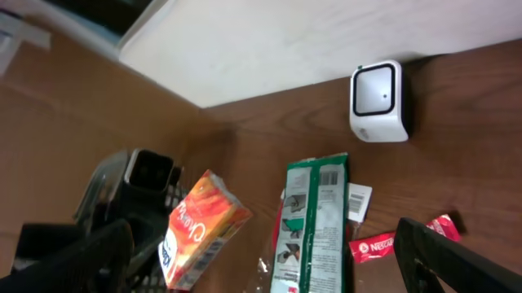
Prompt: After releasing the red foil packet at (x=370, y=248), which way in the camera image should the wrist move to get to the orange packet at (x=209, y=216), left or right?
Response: Left.

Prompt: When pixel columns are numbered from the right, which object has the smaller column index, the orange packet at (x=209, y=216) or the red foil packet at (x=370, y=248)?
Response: The red foil packet.

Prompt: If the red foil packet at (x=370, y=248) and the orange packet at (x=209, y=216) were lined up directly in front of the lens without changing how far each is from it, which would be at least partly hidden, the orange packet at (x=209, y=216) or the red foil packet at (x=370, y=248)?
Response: The red foil packet.

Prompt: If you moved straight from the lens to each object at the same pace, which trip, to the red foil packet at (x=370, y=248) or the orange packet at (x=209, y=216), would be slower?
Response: The red foil packet.

